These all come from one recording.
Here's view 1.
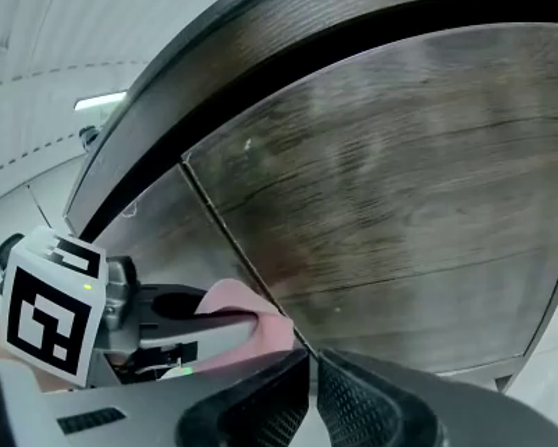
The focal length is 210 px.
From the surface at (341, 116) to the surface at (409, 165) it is 0.065 m.
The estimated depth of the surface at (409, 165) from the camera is 0.144 m.
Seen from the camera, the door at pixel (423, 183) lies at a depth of 0.145 m.
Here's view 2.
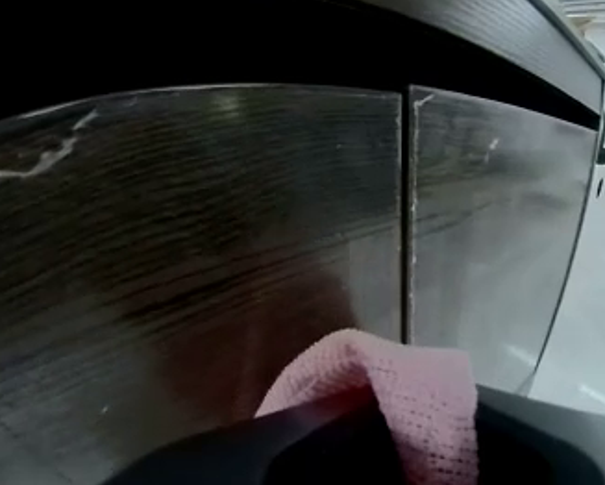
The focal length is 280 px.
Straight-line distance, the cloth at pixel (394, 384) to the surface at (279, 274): 0.054 m.
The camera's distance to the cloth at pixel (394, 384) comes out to 0.070 m.
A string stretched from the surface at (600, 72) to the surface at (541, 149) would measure 0.208 m.
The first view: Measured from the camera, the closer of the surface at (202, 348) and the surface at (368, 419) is the surface at (368, 419).
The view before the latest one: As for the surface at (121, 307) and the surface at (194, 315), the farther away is the surface at (194, 315).
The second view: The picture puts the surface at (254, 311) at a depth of 0.103 m.
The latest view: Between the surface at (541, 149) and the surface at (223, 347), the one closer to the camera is the surface at (223, 347).
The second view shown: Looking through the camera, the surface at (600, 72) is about 0.179 m away.
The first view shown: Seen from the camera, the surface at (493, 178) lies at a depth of 0.119 m.
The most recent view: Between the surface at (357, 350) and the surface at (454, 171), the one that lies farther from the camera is the surface at (454, 171).
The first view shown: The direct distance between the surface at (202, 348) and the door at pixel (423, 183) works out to 0.221 m.
